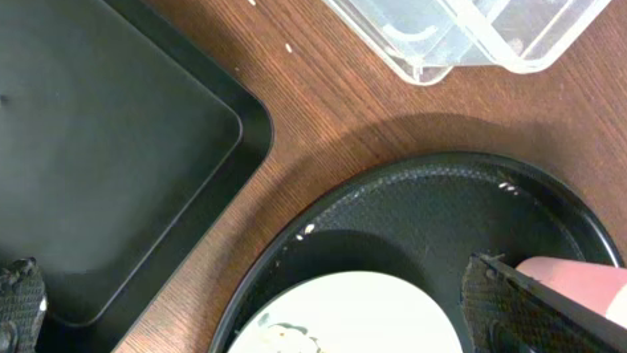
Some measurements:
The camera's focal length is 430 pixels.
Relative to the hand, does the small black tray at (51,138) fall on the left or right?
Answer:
Left.
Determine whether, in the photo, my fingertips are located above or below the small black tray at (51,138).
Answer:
Below.
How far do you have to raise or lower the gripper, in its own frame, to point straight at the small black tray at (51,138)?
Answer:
Down 46 mm.
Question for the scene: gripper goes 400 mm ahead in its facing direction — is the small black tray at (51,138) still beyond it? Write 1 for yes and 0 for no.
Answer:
0
